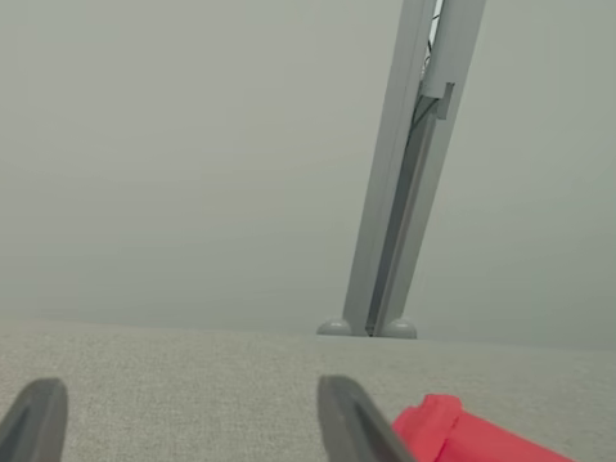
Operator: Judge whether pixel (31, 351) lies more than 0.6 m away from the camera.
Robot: no
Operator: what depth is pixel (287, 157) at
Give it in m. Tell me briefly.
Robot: The camera is 0.674 m from pixel (287, 157).
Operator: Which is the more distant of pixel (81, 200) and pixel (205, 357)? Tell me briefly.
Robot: I'd go with pixel (81, 200).
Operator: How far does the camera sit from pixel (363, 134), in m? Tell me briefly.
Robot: It's 0.678 m away.
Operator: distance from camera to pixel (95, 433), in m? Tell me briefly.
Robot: Roughly 0.292 m.
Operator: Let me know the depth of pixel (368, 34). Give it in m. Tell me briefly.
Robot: Looks like 0.647 m.
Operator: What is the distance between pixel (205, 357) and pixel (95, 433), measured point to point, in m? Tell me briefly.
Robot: They're about 0.105 m apart.
